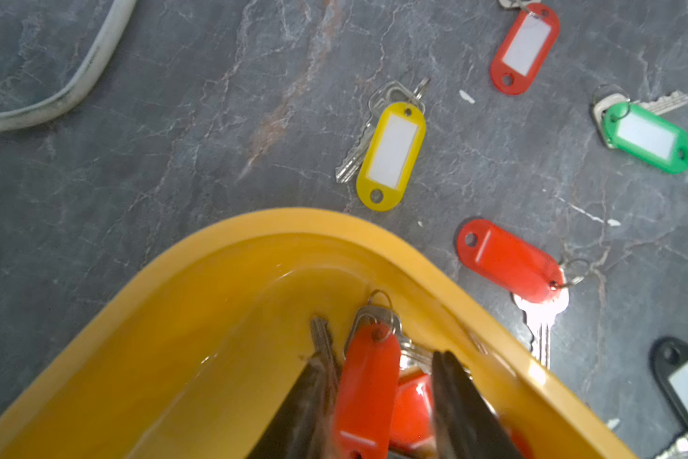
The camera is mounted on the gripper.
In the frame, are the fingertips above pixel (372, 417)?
yes

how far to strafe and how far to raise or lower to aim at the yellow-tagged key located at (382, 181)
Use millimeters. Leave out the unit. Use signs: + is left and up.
(-1, 24)

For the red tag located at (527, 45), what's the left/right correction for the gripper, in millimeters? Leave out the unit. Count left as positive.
-74

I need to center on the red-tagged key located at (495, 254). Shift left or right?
right

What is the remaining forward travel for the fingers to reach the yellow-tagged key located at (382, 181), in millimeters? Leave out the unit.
67

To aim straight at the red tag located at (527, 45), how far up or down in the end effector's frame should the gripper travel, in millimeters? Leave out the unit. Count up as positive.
75

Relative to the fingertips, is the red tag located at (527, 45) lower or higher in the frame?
higher

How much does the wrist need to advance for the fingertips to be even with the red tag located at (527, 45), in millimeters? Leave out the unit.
109

